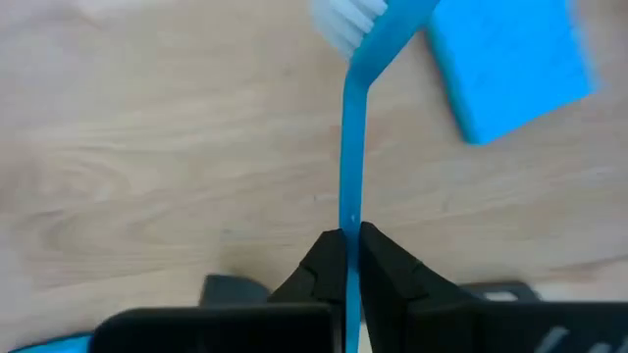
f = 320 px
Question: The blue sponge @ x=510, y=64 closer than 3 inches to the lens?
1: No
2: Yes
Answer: 1

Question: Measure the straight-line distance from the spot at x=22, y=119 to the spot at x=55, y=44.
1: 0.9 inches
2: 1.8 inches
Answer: 2

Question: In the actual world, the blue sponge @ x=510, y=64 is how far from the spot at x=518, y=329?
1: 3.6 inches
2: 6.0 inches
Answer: 2

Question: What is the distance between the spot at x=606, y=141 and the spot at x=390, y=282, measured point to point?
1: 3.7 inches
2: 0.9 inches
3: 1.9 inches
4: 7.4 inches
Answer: 4

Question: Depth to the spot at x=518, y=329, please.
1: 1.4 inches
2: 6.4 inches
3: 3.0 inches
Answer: 1

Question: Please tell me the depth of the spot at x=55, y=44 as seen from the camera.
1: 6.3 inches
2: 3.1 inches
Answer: 1

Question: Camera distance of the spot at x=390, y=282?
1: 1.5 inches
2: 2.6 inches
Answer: 2

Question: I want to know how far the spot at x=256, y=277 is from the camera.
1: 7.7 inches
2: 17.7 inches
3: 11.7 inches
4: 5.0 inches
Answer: 1

